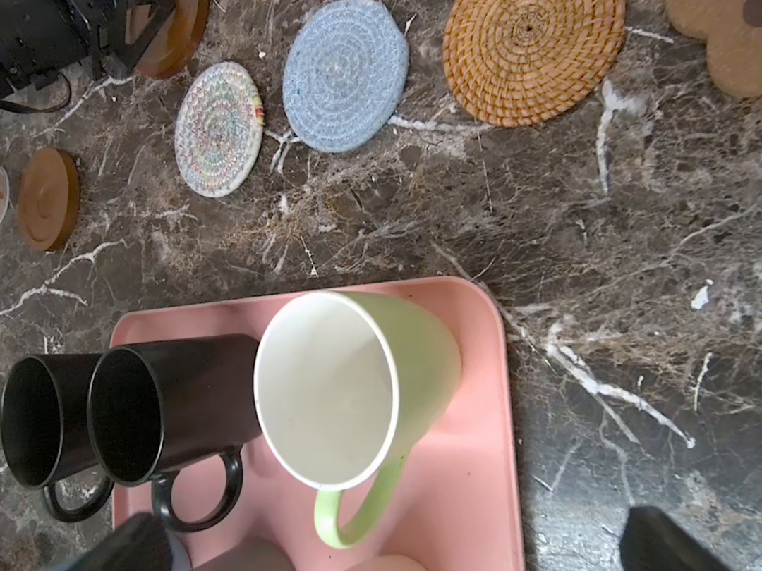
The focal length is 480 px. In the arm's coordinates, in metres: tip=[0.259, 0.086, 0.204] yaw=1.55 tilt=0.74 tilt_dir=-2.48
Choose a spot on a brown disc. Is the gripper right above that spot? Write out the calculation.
Brown disc: at (535, 32)
Going straight down, the gripper lands at: (567, 389)
Offset right in the image ≈ -0.011 m
Offset up in the image ≈ 0.193 m
Image right, in the arm's axes = (cos(yaw), sin(yaw)) = (cos(1.55), sin(1.55)) = (0.021, 1.000)
Image up, in the arm's axes = (-sin(yaw), cos(yaw)) = (-1.000, 0.021)
Move = offset right * image right + offset up * image up = -0.011 * (0.021, 1.000) + 0.193 * (-1.000, 0.021) = (-0.193, -0.007) m
Goal = tip + move = (0.259, 0.086) + (-0.193, -0.007) = (0.066, 0.079) m
Length of the move = sqrt((-0.193)^2 + (-0.007)^2) = 0.193 m
Lined up (within 0.02 m)? 0.193 >= 0.02, so no
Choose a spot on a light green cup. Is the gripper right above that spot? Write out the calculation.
Light green cup: at (356, 359)
Going straight down, the gripper lands at: (567, 389)
Offset right in the image ≈ -0.108 m
Offset up in the image ≈ 0.015 m
Image right, in the arm's axes = (cos(yaw), sin(yaw)) = (cos(1.55), sin(1.55)) = (0.021, 1.000)
Image up, in the arm's axes = (-sin(yaw), cos(yaw)) = (-1.000, 0.021)
Move = offset right * image right + offset up * image up = -0.108 * (0.021, 1.000) + 0.015 * (-1.000, 0.021) = (-0.017, -0.108) m
Goal = tip + move = (0.259, 0.086) + (-0.017, -0.108) = (0.242, -0.022) m
Length of the move = sqrt((-0.017)^2 + (-0.108)^2) = 0.109 m
Lined up (within 0.02 m)? 0.109 >= 0.02, so no
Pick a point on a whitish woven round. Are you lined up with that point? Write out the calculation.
Whitish woven round: at (347, 56)
Going straight down, the gripper lands at: (567, 389)
Offset right in the image ≈ -0.142 m
Offset up in the image ≈ 0.212 m
Image right, in the arm's axes = (cos(yaw), sin(yaw)) = (cos(1.55), sin(1.55)) = (0.021, 1.000)
Image up, in the arm's axes = (-sin(yaw), cos(yaw)) = (-1.000, 0.021)
Move = offset right * image right + offset up * image up = -0.142 * (0.021, 1.000) + 0.212 * (-1.000, 0.021) = (-0.215, -0.138) m
Goal = tip + move = (0.259, 0.086) + (-0.215, -0.138) = (0.044, -0.052) m
Length of the move = sqrt((-0.215)^2 + (-0.138)^2) = 0.255 m
Lined up (within 0.02 m)? 0.255 >= 0.02, so no
